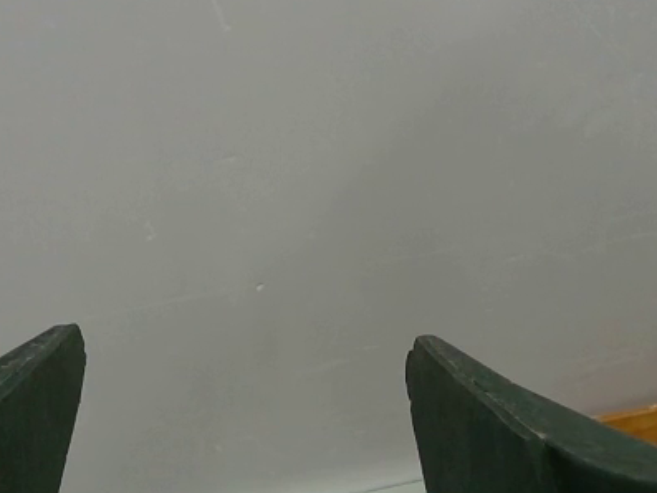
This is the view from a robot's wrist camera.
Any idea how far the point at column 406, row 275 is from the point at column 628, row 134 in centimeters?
~18.0 cm

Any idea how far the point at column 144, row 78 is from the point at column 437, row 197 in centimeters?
~21.3 cm

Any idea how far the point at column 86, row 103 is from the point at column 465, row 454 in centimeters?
~33.2 cm

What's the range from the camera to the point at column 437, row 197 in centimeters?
~46.3 cm

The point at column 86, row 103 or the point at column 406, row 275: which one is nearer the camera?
the point at column 86, row 103

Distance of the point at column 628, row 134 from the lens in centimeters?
~47.5 cm

